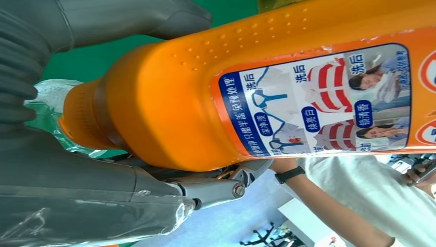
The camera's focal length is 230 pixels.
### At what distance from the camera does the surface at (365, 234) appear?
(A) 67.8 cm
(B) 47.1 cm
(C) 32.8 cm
B

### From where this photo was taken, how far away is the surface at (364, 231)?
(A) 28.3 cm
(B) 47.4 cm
B

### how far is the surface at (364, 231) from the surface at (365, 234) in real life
0.5 cm

